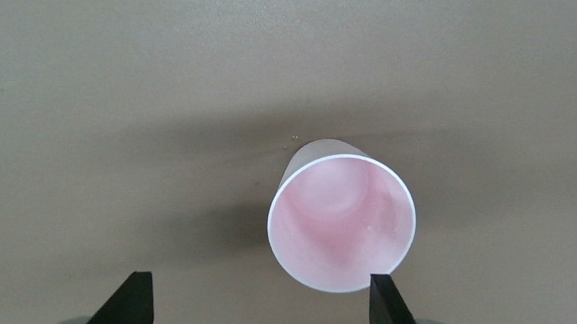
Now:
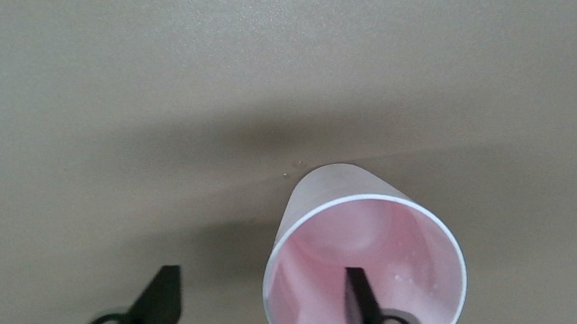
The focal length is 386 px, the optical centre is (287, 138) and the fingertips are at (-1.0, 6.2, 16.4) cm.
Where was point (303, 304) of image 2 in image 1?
[296, 242]
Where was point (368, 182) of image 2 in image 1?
[349, 150]
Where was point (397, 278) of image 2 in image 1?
[369, 228]
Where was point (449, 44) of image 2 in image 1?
[420, 46]
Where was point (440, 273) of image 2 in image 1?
[399, 220]
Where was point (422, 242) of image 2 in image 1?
[389, 196]
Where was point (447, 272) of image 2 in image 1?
[403, 218]
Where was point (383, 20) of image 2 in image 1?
[368, 25]
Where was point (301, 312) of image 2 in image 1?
[295, 248]
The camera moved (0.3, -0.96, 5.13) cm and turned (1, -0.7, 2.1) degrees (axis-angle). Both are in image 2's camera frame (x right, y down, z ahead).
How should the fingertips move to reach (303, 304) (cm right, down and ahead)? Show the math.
In image 1: (296, 242)
Lens distortion: small
Corrected for the turn = (296, 242) rotated by (-1, 0.7, -2.1) degrees = (305, 249)
Shift in y = 249 - 304 = -55 px
Pixels from centre = 249 - 138 = 111 px
Depth = (focal length · move down - pixels from centre · move ahead) / shift = (386 · (-0.96) - 111 · 5.13) / (-55) = (-370.56 - 569.43) / (-55) = -939.99 / (-55) = 17.1 cm
Right of the camera = (x - centre x) · depth / focal length = (303 - 287) · 17.1 / 386 = 0.7 cm
Down from the camera = (y - centre y) · depth / focal length = (304 - 138) · 17.1 / 386 = 7.4 cm
From the fingertips = (right, down, depth) - fingertips = (0.7, 7.4, 17.1) - (-1.0, 6.2, 16.4) = (1.7, 1.2, 0.7) cm
Is that point where the fingertips would close? maybe
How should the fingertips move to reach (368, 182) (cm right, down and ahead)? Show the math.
In image 1: (349, 150)
Lens distortion: small
Corrected for the turn = (349, 150) rotated by (-1, 0.7, -2.1) degrees = (354, 154)
Shift in y = 154 - 182 = -28 px
Pixels from centre = 154 - 138 = 16 px
Depth = (focal length · move down - pixels from centre · move ahead) / shift = (386 · (-0.96) - 16 · 5.13) / (-28) = (-370.56 - 82.08) / (-28) = -452.64 / (-28) = 16.2 cm
Right of the camera = (x - centre x) · depth / focal length = (368 - 287) · 16.2 / 386 = 3.4 cm
Down from the camera = (y - centre y) · depth / focal length = (182 - 138) · 16.2 / 386 = 1.8 cm
From the fingertips = (right, down, depth) - fingertips = (3.4, 1.8, 16.2) - (-1.0, 6.2, 16.4) = (4.4, -4.4, -0.2) cm
Is that point where the fingertips would close? no
